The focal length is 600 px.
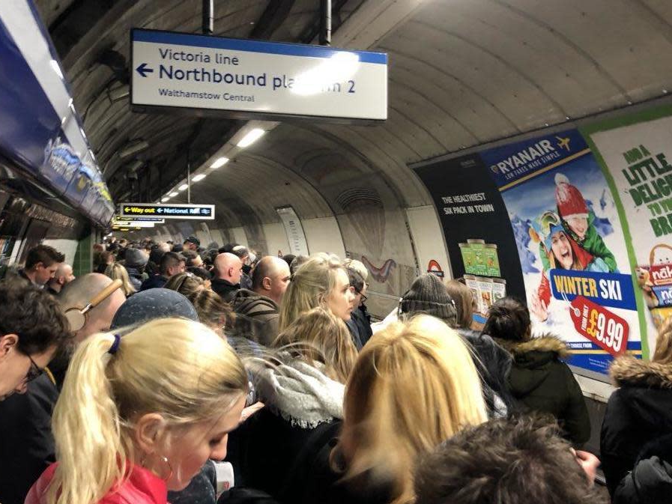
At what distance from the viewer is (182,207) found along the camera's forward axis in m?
15.2

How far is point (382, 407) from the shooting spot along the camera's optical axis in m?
1.58

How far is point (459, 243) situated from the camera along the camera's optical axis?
9112mm

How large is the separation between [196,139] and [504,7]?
11.4 m

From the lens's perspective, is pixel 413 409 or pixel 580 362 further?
pixel 580 362

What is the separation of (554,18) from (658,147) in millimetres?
1445

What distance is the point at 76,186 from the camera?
6.09 metres

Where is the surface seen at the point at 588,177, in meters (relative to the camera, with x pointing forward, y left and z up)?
(6.19, -2.60, 0.76)

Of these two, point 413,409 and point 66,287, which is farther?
point 66,287

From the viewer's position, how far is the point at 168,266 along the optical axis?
722cm

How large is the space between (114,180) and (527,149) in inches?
676

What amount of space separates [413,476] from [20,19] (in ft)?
8.29

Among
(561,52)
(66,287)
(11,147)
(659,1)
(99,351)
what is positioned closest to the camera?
(99,351)

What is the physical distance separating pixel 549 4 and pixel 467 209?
3898 mm

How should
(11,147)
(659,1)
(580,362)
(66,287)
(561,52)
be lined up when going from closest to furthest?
(11,147) → (66,287) → (659,1) → (561,52) → (580,362)

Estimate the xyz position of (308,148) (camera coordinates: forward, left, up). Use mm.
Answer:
(12395, 574, 2138)

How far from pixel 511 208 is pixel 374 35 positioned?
10.6ft

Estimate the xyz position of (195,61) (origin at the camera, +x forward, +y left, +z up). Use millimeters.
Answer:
(4045, 952, 1286)

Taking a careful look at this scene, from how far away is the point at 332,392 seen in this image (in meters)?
1.93

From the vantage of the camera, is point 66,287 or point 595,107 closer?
point 66,287

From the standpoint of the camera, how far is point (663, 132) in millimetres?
5133

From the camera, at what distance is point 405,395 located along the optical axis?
1.57 m

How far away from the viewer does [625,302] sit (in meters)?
5.95
